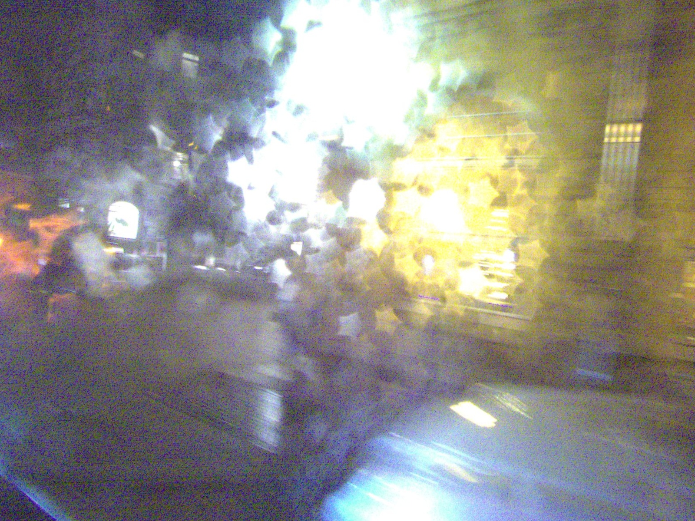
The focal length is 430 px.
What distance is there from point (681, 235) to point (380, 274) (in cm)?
332

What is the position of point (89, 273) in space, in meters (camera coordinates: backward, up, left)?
(-10.34, -0.31, 6.20)

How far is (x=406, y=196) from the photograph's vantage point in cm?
608

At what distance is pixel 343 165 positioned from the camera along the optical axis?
20.8 feet

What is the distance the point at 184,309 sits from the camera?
868cm

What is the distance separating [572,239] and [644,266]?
70 centimetres

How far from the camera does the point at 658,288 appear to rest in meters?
4.17

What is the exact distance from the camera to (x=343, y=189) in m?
6.26

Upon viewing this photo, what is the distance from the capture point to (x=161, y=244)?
25.7m

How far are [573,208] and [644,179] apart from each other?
0.68 m

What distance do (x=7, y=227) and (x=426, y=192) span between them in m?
9.27

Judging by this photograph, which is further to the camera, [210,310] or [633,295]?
[210,310]

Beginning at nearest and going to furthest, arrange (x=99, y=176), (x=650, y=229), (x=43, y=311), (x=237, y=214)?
(x=650, y=229) < (x=43, y=311) < (x=99, y=176) < (x=237, y=214)

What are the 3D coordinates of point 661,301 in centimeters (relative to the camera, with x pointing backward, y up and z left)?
(-416, -38, -307)

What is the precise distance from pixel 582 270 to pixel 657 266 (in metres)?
0.66

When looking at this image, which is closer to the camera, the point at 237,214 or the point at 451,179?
the point at 451,179

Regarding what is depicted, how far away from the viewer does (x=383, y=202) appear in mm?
5889

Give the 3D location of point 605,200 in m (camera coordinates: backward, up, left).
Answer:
(-4.48, 0.61, -2.70)

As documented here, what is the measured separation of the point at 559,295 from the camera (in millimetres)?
4650

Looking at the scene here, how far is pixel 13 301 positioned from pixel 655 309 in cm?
960

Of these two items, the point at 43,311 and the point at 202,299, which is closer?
the point at 43,311

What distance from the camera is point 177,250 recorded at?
102 ft

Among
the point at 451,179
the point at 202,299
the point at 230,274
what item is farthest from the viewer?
the point at 230,274
